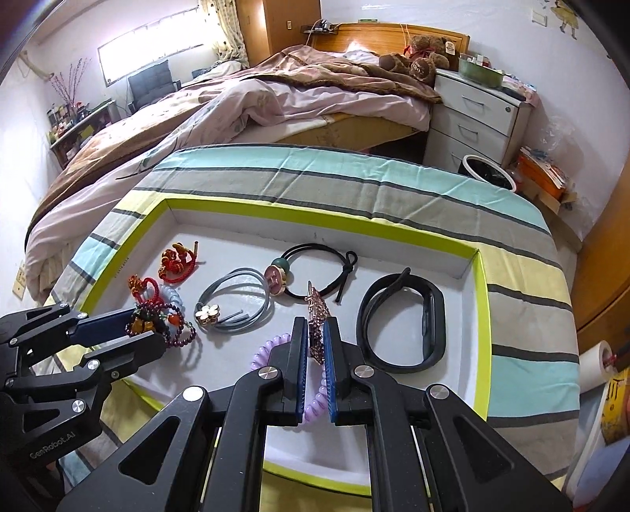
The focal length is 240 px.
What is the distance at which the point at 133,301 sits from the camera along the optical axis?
0.168 m

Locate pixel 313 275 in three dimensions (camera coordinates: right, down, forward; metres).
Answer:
(0.000, 0.008, 0.173)

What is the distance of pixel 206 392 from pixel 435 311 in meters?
0.127

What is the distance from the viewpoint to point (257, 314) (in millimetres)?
152

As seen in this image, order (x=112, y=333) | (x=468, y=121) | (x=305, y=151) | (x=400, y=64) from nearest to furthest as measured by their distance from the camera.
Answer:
(x=112, y=333) < (x=305, y=151) < (x=468, y=121) < (x=400, y=64)

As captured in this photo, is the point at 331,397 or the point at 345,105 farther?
the point at 345,105

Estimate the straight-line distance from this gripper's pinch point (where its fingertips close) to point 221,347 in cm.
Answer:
6.4

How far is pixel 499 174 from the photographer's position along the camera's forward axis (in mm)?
721

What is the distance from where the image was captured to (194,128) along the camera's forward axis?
0.483 m

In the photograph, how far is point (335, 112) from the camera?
712 millimetres

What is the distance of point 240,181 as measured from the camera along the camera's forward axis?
0.854ft

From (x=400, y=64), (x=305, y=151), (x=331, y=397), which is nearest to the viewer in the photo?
(x=331, y=397)

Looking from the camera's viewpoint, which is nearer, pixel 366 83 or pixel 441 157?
pixel 366 83

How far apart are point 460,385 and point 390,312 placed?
0.223 feet

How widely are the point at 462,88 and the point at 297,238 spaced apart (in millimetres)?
1041

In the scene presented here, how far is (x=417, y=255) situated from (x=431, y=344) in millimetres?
65

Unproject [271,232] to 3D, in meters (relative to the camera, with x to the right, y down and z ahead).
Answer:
(-0.034, -0.025, 0.193)

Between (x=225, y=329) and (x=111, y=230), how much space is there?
0.238 m

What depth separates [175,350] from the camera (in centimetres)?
14.1

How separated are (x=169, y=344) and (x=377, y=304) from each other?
0.135 meters

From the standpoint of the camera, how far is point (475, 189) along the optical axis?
0.225 metres

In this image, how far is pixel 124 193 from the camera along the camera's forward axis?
449mm

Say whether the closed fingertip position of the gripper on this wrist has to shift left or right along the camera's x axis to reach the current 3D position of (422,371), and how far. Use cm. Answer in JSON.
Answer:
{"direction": "right", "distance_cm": 6.5}

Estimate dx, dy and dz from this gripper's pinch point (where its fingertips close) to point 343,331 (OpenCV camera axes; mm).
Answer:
(18, 5, 17)

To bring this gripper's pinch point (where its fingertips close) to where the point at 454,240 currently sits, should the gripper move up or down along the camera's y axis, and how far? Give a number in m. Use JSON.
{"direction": "up", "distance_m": 0.053}

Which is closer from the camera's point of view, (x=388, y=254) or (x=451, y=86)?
(x=388, y=254)

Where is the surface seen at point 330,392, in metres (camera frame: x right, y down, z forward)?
(0.006, 0.045, 0.078)
